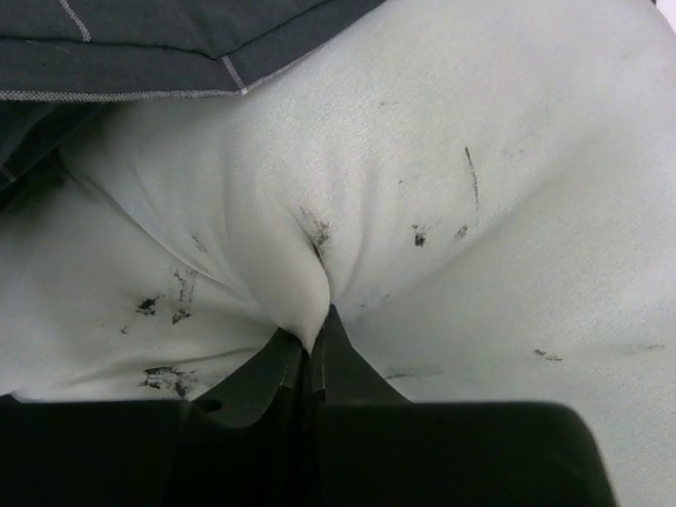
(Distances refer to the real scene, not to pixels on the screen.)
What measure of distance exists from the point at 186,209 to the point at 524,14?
12.6 cm

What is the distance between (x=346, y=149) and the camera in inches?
5.23

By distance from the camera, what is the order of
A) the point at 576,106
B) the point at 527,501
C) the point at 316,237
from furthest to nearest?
the point at 576,106
the point at 316,237
the point at 527,501

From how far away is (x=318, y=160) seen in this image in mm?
131

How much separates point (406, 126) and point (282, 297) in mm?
62

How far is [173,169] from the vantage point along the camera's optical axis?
137mm

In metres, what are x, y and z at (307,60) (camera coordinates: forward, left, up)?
(0.136, 0.009, 0.057)

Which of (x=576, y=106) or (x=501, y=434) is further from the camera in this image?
(x=576, y=106)

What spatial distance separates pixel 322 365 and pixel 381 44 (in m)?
0.099

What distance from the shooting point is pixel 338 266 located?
13.3cm

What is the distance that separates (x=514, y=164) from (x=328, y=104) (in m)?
0.062

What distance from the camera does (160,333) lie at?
0.136 meters

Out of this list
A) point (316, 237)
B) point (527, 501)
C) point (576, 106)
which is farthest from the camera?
point (576, 106)

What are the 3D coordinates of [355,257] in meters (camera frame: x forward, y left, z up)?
(0.135, -0.005, -0.001)

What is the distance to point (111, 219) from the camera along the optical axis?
5.61 inches

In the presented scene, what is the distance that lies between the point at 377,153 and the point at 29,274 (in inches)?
4.45

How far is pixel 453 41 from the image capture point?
14.5 centimetres

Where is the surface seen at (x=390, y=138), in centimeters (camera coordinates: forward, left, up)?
(13.7, -1.5, 3.4)

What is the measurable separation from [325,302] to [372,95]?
0.204 ft

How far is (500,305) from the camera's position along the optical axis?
0.145m

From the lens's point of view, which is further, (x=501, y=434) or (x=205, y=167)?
(x=205, y=167)

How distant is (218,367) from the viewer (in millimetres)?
137

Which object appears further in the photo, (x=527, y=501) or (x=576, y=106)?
(x=576, y=106)
